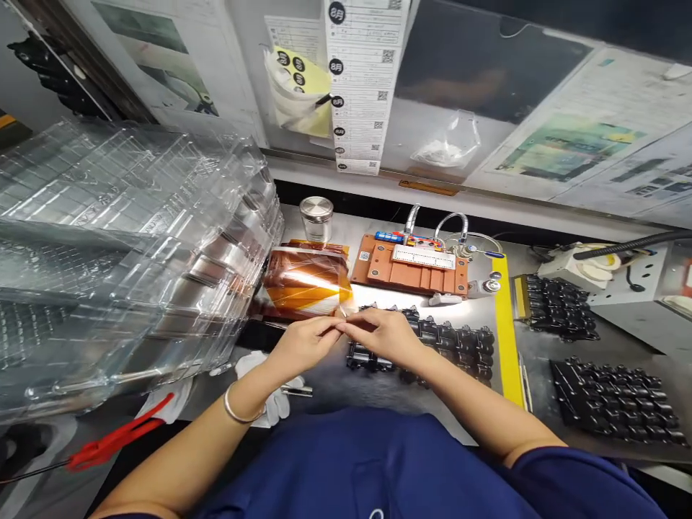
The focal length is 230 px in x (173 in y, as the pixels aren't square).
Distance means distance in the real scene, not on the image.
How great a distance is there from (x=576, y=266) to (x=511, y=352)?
376 millimetres

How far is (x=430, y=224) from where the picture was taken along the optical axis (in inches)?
25.77

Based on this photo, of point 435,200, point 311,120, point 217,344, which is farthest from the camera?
point 435,200

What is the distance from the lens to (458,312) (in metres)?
1.325

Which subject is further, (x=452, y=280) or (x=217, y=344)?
(x=452, y=280)

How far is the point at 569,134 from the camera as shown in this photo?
1.086 ft

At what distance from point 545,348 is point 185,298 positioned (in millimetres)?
859

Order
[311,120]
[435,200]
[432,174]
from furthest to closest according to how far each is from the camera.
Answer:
[435,200]
[432,174]
[311,120]

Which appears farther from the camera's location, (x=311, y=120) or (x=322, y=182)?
(x=322, y=182)

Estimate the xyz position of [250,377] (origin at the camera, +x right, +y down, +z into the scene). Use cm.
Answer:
(-11.2, 18.6, 28.4)

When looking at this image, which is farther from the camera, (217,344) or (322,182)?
(322,182)

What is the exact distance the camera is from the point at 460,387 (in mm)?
270

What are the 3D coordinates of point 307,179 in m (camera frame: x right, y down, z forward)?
(-0.093, -0.265, 0.567)

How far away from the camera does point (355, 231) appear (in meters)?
0.701

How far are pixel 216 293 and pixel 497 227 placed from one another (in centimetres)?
97.8

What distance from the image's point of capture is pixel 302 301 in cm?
51.8

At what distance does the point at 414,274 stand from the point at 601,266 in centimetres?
57.5

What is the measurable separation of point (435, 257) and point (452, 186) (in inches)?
9.21

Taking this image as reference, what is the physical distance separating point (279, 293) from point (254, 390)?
14.29 inches

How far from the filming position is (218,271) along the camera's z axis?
35.6cm

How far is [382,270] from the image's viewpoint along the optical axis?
22.49 inches

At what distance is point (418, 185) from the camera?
1.749ft

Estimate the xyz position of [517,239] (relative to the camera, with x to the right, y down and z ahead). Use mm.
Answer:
(612, -96, 760)
